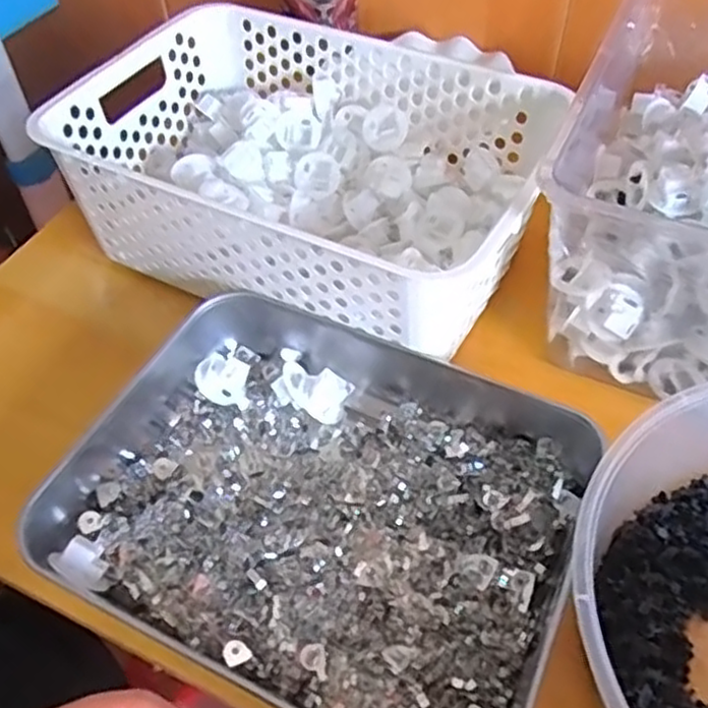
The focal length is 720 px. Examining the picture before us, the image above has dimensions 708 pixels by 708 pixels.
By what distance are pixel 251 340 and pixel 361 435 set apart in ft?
0.327

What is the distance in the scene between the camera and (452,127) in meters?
0.522

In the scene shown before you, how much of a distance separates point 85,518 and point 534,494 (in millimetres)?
241

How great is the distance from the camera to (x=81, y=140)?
1.625ft

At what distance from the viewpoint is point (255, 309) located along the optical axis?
0.456m

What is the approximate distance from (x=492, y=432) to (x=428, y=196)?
7.22 inches

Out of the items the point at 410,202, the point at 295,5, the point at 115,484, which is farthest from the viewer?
the point at 295,5

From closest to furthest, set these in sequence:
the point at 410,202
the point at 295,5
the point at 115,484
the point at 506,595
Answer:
the point at 506,595 → the point at 115,484 → the point at 410,202 → the point at 295,5

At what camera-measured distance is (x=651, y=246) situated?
16.71 inches

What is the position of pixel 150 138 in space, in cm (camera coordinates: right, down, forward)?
(-15.7, -16.6, 55.4)

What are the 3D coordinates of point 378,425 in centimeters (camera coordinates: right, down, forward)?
(1.5, 4.3, 43.4)

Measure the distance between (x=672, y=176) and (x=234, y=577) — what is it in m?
0.338

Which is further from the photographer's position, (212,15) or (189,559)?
(212,15)

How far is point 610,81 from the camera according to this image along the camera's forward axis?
0.540m

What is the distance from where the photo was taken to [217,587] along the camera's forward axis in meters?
0.371

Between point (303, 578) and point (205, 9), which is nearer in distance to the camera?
point (303, 578)

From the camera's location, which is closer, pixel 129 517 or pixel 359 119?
pixel 129 517

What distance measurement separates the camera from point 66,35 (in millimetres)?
823

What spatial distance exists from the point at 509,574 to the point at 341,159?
312 millimetres

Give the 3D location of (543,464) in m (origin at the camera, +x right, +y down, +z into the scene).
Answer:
(0.106, 0.062, 0.406)

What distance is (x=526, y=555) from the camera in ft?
1.221

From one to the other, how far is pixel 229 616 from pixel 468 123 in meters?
0.362

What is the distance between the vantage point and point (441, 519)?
1.289ft
